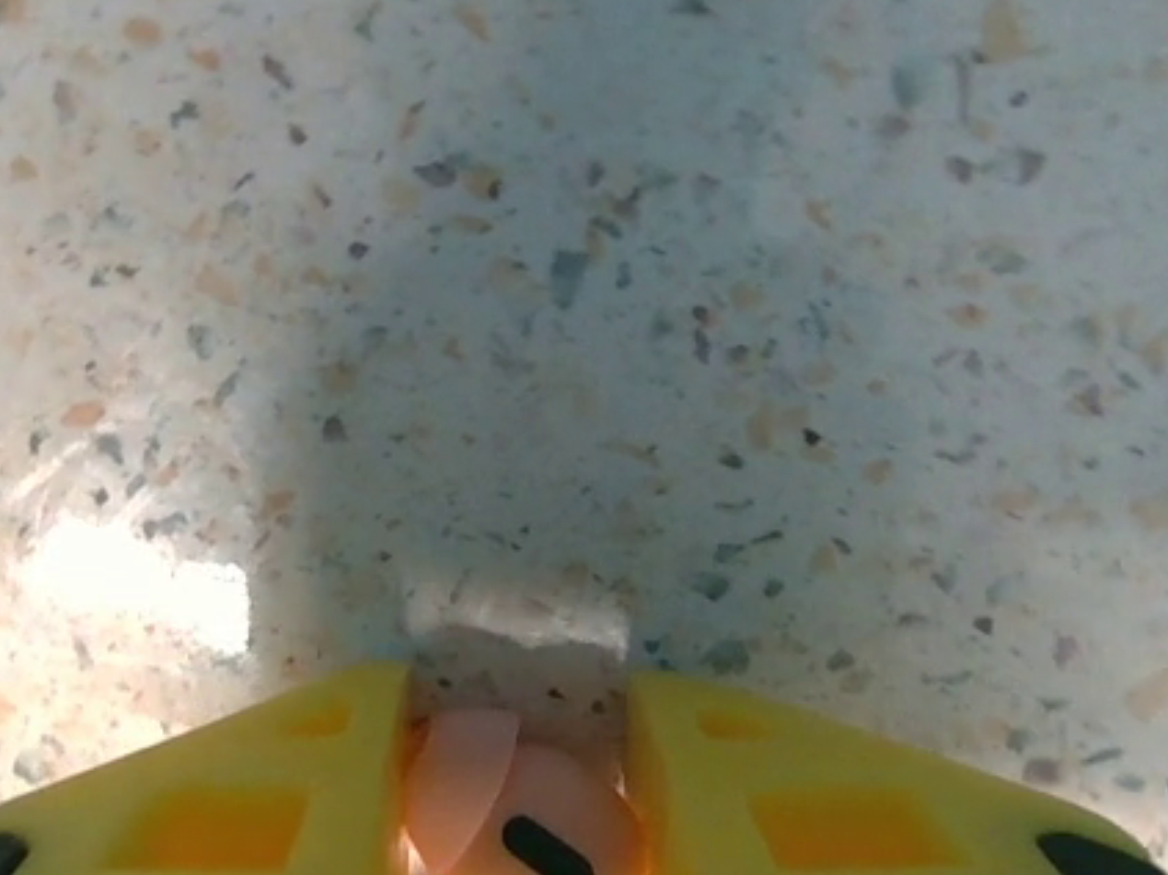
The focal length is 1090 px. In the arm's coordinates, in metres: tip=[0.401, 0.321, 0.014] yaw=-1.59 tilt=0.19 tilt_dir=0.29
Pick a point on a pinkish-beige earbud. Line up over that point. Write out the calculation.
Pinkish-beige earbud: pixel (531, 843)
Going straight down, the gripper lands at: (522, 718)
Offset right in the picture ≈ 0.001 m
Offset up in the picture ≈ -0.003 m
Picture right, in the arm's axes = (cos(yaw), sin(yaw)) = (cos(-1.59), sin(-1.59)) = (-0.019, -1.000)
Picture up, in the arm's axes = (-sin(yaw), cos(yaw)) = (1.000, -0.019)
Move = offset right · picture right + offset up · picture up = 0.001 · (-0.019, -1.000) + (-0.003) · (1.000, -0.019) = (-0.003, -0.001) m
New position = tip + move = (0.401, 0.321) + (-0.003, -0.001) = (0.398, 0.320) m
Distance to move = √((-0.003)² + (-0.001)²) = 0.003 m
Lined up before the move (within 0.02 m)? 0.003 < 0.02, so yes
